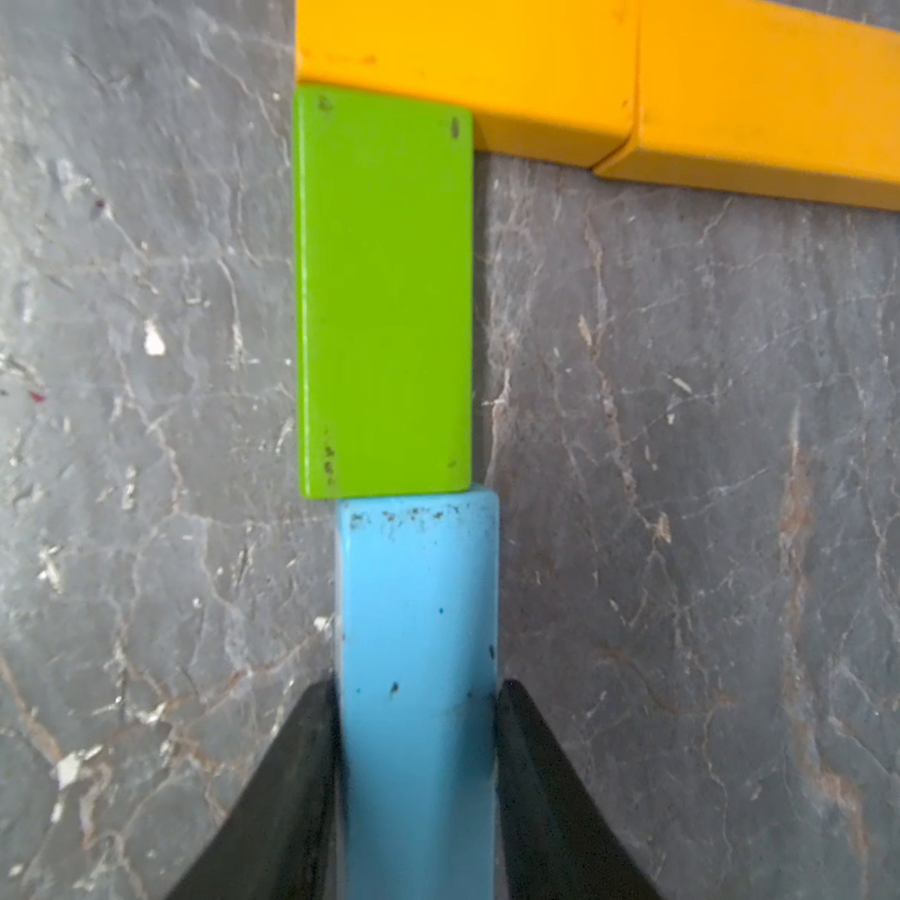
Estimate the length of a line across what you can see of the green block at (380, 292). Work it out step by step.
Actual span ≈ 2.9 cm
Edges: (297, 292), (471, 292)
Apparent span = 471 - 297 = 174 px
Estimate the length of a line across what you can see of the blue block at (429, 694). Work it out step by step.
Actual span ≈ 2.7 cm
Edges: (340, 694), (493, 694)
Apparent span = 493 - 340 = 153 px
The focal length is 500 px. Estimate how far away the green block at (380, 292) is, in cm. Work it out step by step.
Depth = focal length × actual span / apparent span = 500 × 2.9 / 174 = 8.3 cm
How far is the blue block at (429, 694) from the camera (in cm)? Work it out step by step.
Depth = focal length × actual span / apparent span = 500 × 2.7 / 153 = 8.8 cm
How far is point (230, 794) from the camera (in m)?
0.096
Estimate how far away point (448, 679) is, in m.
0.085
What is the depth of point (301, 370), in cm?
8.0
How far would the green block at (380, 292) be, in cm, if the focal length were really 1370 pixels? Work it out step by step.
Depth = focal length × actual span / apparent span = 1370 × 2.9 / 174 = 22.8 cm
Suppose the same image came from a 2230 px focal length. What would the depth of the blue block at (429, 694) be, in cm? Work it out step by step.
Depth = focal length × actual span / apparent span = 2230 × 2.7 / 153 = 39.4 cm
